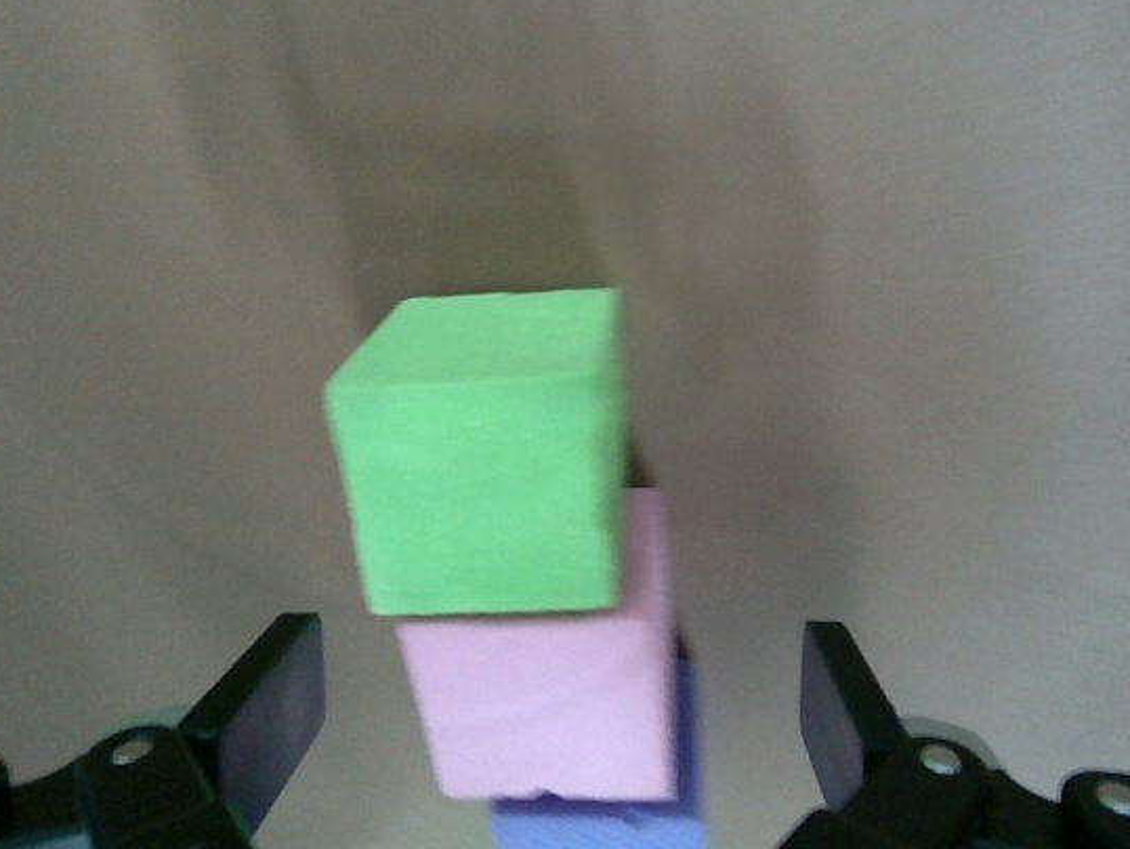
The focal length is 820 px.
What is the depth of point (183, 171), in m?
0.24
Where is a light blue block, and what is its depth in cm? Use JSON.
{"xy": [635, 818], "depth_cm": 21.6}
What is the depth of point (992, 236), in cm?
19.5
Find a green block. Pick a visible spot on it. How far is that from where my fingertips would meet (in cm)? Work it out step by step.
Where the fingertips would meet: pixel (564, 661), depth ≈ 16.4 cm
Green block: pixel (475, 408), depth ≈ 17.0 cm
Ahead = object depth - fingertip depth = 17.0 - 16.4 = 0.6 cm
Right of the fingertips ≈ -1.9 cm
Down from the fingertips ≈ -5.1 cm
Total distance = sqrt(ahead^2 + right^2 + down^2) = sqrt(0.6^2 + (-1.9)^2 + (-5.1)^2) = 5.5 cm
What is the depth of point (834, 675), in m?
0.13
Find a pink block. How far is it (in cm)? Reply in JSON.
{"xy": [536, 702], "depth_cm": 20.2}
